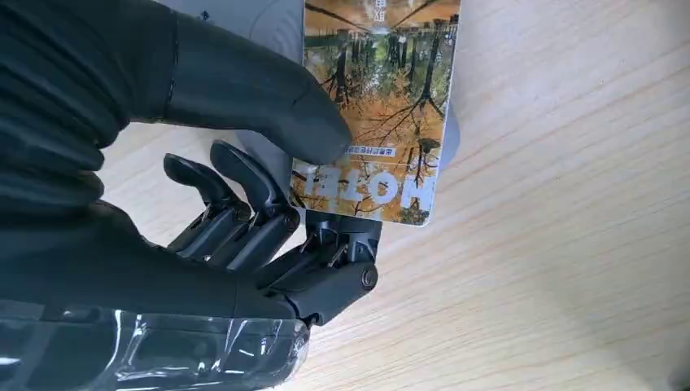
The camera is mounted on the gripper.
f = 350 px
How far from the spot at x=560, y=281 is the spot at x=641, y=84? [centimeters] Round it. Number only.

10

Tell me the distance from the viewpoint to the spot at x=652, y=149. [centimeters] Round it. Number only.

15

Camera-to-spot at x=473, y=211 range? [centimeters] Round it. Number only.

18

